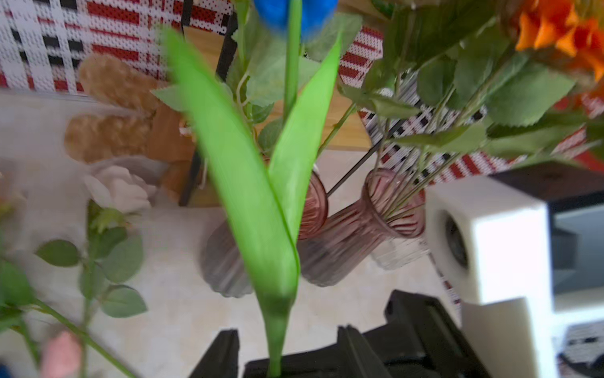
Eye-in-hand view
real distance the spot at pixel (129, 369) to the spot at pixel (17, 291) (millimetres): 147
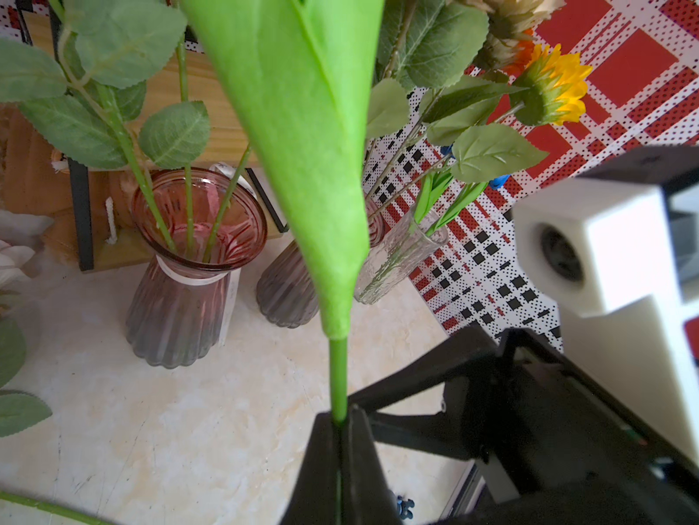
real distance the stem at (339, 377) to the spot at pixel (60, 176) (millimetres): 402
